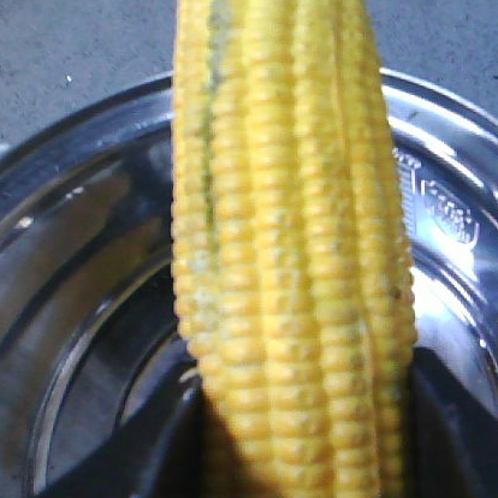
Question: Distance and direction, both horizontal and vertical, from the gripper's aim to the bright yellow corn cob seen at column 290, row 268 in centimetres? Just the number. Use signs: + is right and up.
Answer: 0, 3

